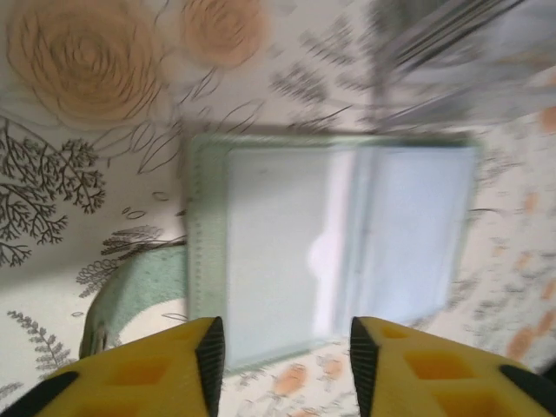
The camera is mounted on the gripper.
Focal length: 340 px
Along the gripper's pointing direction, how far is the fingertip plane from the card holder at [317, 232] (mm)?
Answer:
63 mm
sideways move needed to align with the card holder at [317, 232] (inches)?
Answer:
right by 0.6 in
